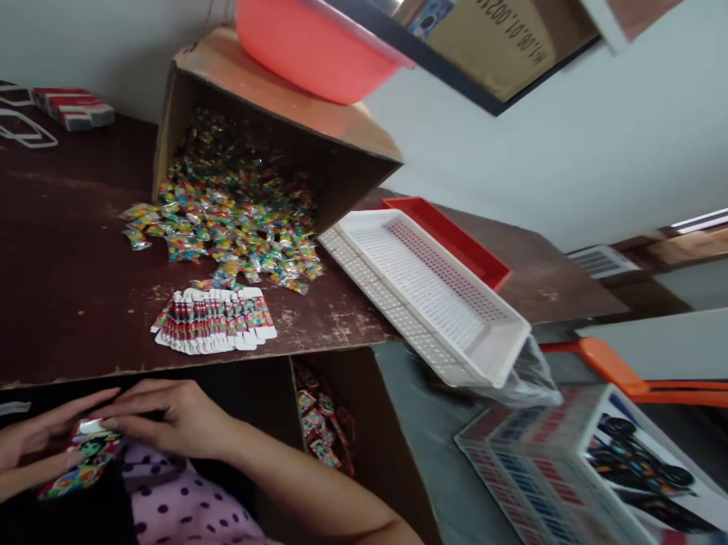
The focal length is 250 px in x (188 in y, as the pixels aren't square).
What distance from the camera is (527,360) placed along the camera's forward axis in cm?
173.0

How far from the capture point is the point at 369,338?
1.968 feet

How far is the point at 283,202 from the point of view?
0.622 m

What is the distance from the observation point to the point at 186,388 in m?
0.204

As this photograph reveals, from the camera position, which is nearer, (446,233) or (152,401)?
(152,401)

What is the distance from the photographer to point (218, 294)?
15.17 inches

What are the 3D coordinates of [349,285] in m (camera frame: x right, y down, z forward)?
(-0.039, 0.046, 0.668)

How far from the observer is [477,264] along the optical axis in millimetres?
1372

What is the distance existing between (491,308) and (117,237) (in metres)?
1.062

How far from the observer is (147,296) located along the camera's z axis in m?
0.306

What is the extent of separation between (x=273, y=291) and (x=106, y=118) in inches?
27.56

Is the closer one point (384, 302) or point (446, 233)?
point (384, 302)

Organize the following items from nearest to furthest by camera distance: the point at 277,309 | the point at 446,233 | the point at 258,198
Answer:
the point at 277,309, the point at 258,198, the point at 446,233

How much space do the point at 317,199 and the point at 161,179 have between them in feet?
1.327

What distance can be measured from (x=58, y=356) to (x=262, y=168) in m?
0.709

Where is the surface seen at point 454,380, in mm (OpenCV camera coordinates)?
(180, 316, 658)

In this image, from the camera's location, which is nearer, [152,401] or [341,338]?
[152,401]

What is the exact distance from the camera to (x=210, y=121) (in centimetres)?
51.8

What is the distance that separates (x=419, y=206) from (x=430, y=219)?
0.306 feet

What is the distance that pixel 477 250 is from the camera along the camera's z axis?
4.433 feet

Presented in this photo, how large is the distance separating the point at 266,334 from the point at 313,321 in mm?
124

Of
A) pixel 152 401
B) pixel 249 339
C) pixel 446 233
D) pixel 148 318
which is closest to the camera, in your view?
pixel 152 401

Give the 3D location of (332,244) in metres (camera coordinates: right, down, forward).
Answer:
(-0.084, -0.100, 0.689)
